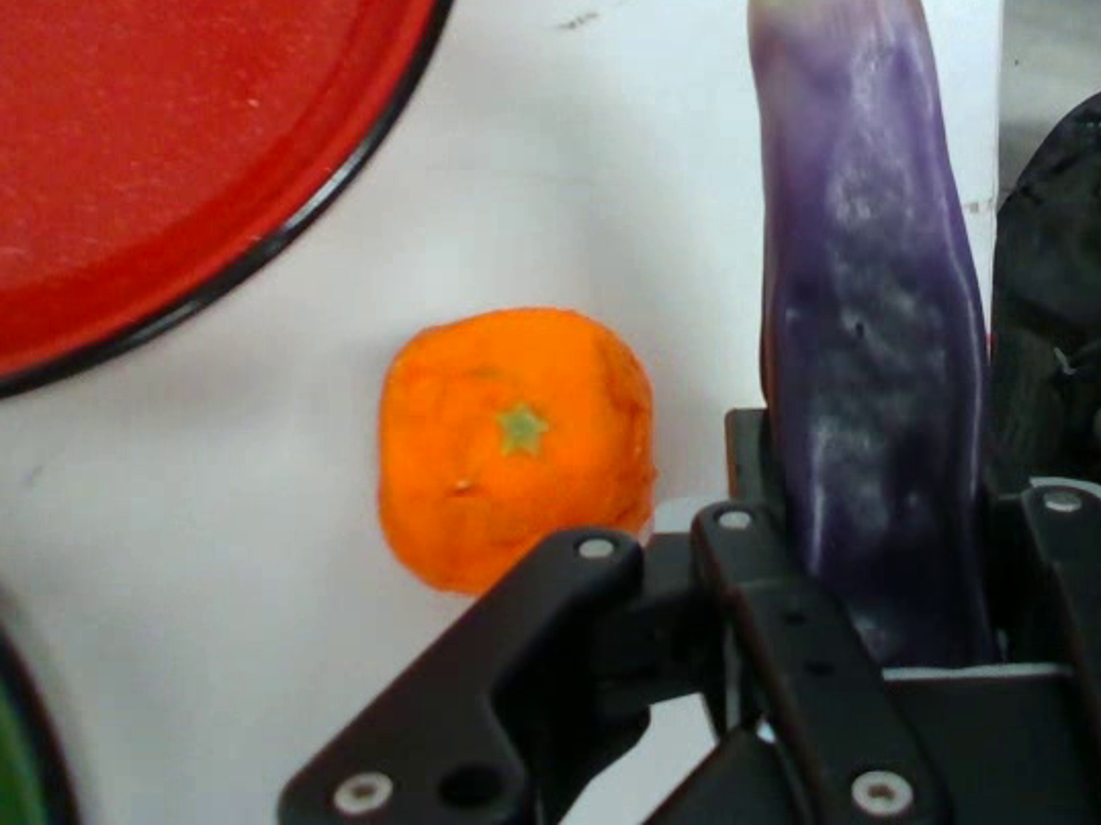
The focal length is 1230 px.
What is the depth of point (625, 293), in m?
0.280
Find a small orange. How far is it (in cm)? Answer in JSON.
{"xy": [514, 445], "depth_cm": 22.5}
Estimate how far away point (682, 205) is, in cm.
28.5
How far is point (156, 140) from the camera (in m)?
0.273
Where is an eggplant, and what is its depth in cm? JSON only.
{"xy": [868, 291], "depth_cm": 16.6}
